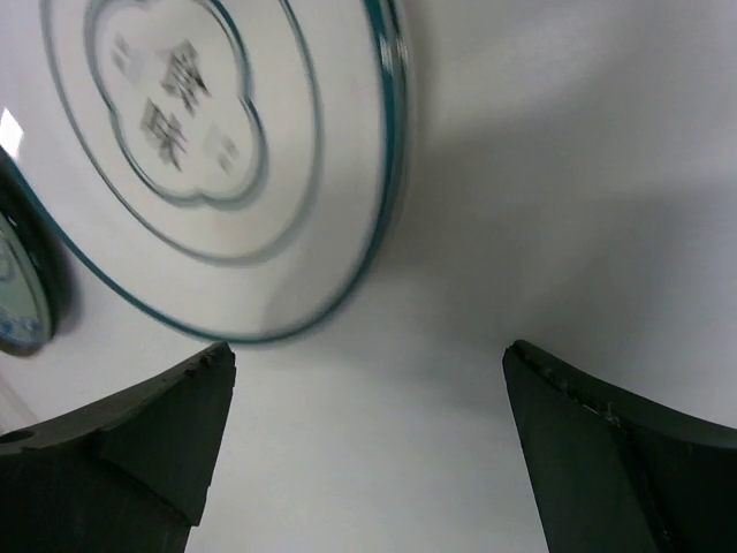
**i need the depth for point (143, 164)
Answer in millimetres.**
Its depth is about 188 millimetres.

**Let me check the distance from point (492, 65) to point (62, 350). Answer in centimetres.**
33.3 centimetres or so.

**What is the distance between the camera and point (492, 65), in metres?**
About 0.114 metres.

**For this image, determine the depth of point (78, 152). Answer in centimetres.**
Close to 20.3 centimetres.

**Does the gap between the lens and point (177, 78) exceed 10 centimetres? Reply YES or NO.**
YES.

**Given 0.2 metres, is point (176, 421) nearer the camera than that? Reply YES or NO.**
YES.

